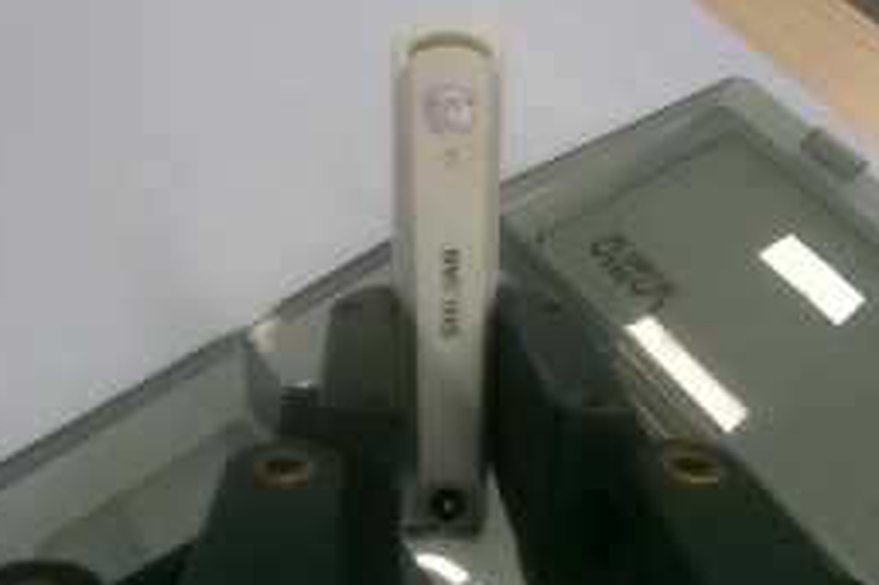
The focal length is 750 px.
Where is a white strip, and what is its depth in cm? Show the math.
Position in the image: (802, 268)
Edge pixels: (774, 244), (852, 311)
Apparent span = sqrt((852 - 774)**2 + (311 - 244)**2) = 103 px
Actual span ~ 2.9 cm
Distance from the camera = focal length * actual span / apparent span = 750 * 2.9 / 103 = 21.1 cm
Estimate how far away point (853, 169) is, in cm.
23.9
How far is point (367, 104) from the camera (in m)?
0.25
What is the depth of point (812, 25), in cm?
32.7
